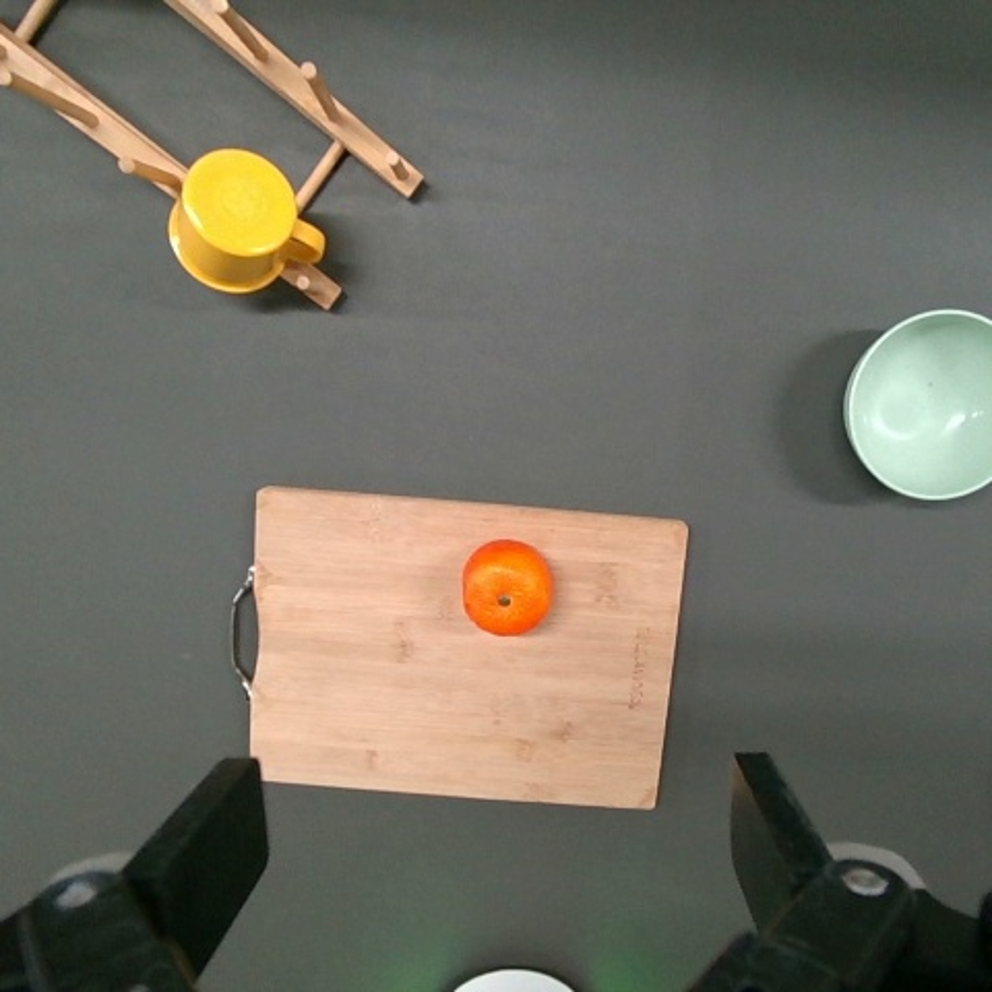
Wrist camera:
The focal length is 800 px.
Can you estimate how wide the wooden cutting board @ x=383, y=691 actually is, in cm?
The wooden cutting board @ x=383, y=691: about 32.9 cm.
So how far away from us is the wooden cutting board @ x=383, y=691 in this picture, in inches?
I'd estimate 25.1 in.
